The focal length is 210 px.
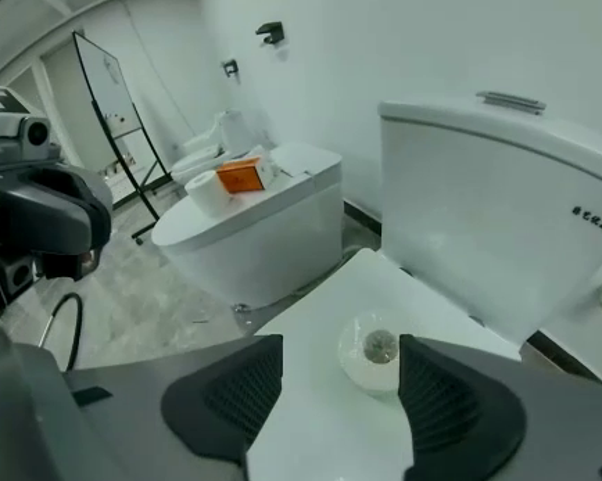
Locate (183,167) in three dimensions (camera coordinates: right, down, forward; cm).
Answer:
(-87.8, -52.9, 143.2)

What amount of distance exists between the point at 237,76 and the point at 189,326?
2.131m

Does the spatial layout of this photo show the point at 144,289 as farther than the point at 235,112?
No

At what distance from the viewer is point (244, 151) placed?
1.523 metres

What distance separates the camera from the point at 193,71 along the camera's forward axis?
217.3cm

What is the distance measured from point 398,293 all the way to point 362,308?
2.77 inches

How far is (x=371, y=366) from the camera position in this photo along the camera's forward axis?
0.191 meters

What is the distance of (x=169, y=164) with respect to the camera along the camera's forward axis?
2.694 metres

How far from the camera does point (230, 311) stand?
896 millimetres

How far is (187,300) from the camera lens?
1.001 metres

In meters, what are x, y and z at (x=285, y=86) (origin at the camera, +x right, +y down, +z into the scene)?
(-0.126, -0.945, 1.120)

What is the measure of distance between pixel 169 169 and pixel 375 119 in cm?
301.5

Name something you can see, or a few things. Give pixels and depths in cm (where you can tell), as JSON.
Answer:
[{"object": "tank", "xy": [515, 210], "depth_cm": 16.2}, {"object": "toilet paper roll", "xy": [376, 358], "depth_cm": 19.8}, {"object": "closed toilet lid", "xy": [322, 447]}]

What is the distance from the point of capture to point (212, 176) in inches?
22.89

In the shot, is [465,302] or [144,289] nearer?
[465,302]

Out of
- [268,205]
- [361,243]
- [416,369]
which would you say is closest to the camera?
[416,369]

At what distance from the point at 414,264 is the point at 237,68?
2.220 meters

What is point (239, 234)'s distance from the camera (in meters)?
0.632
